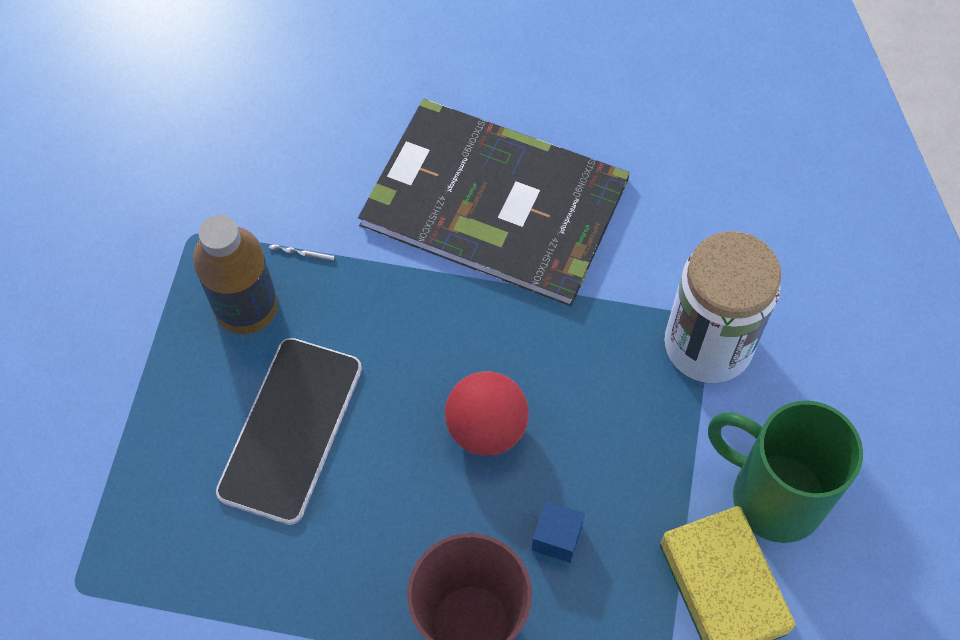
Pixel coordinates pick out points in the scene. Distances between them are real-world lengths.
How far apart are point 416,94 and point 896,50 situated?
140.0 centimetres

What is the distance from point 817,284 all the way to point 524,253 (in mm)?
253

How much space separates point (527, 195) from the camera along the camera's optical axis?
114.2cm

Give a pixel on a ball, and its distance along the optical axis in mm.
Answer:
(486, 413), 999 mm

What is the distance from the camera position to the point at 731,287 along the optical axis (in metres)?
0.967

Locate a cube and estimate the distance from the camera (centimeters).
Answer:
(557, 531), 99.1 centimeters

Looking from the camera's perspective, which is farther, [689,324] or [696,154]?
[696,154]

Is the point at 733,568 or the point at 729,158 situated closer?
the point at 733,568

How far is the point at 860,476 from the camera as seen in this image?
1042 mm

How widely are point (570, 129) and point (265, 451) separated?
40.5 centimetres

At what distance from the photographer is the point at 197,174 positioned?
1.171 meters

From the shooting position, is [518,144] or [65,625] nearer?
[65,625]

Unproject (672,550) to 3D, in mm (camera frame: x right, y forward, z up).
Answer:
(146, 986, -175)

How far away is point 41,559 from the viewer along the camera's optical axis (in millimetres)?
1016

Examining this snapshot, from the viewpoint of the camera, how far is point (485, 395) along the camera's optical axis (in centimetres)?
100.2

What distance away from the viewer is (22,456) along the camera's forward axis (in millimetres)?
1054

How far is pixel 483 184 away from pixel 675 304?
0.221m

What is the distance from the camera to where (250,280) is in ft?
3.377

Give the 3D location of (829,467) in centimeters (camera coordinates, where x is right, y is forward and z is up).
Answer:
(27.0, 100.5, -11.4)
